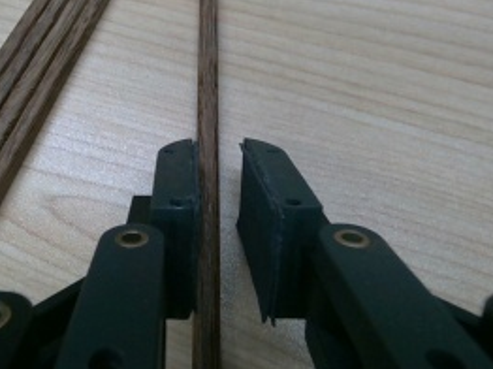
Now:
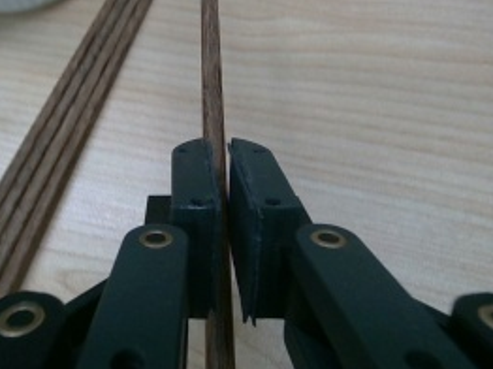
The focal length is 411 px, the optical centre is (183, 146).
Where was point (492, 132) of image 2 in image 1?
out of view
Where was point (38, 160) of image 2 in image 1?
[25, 62]
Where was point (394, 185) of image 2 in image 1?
[453, 123]
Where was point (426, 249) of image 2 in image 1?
[486, 199]
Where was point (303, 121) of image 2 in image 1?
[350, 41]
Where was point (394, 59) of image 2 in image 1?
out of view
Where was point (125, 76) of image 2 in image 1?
out of view
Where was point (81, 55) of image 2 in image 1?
out of view
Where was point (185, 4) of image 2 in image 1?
out of view
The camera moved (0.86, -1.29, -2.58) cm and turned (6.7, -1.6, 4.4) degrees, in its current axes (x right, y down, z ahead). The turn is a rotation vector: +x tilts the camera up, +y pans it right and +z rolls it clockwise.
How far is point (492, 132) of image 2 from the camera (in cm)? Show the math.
Match in image 1: out of view, so can't triangulate
Estimated depth ≈ 15.0 cm
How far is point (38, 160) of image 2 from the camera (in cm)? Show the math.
Match in image 1: (25, 62)
Lens distortion: small
Without the rotation = (25, 62) rotated by (-6.7, 1.6, -4.4) degrees = (36, 123)
Parallax in y = 123 - 160 = -37 px
Pixels from centre = 123 - 146 = -23 px
Depth = (focal length × move down - pixels from centre × move ahead) / parallax = (411 × (-1.29) - (-23) × (-2.58)) / (-37) = (-530.19 - 59.34) / (-37) = -589.53 / (-37) = 15.9 cm
